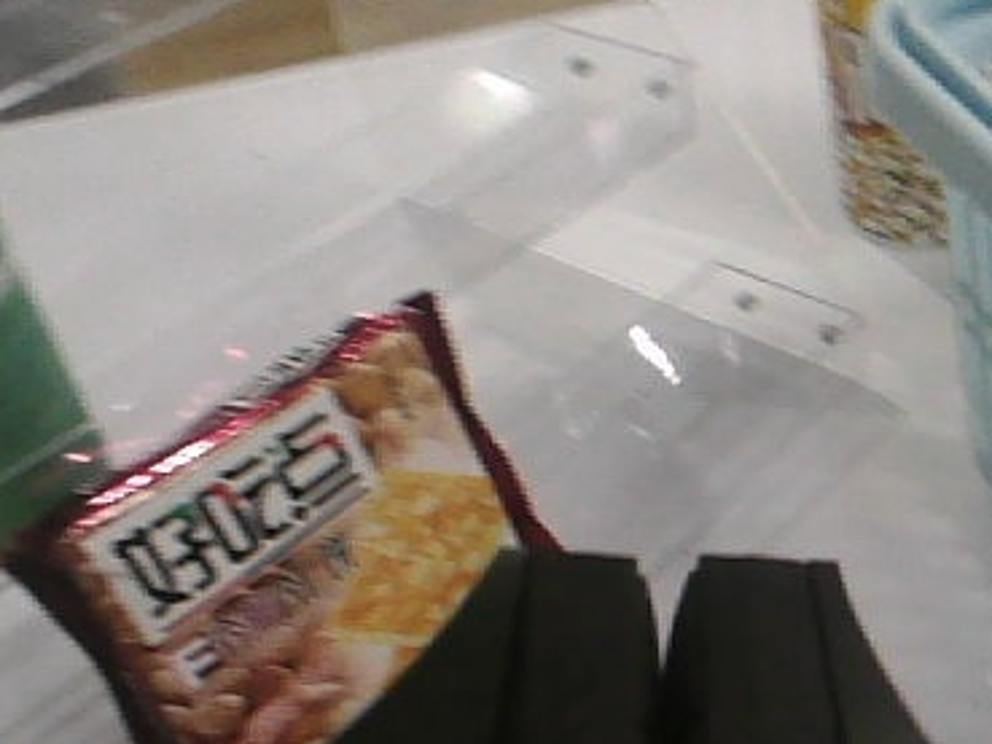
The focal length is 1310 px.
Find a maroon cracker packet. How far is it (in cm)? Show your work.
Pixel: (251, 584)
Edge pixels: (112, 686), (484, 430)
Apparent span = √((484 - 112)² + (686 - 430)²) = 452 px
Actual span ≈ 13.1 cm
Depth = focal length × actual span / apparent span = 1310 × 13.1 / 452 = 38.0 cm
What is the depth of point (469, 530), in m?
0.424
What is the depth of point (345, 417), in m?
0.391
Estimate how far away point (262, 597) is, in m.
0.375
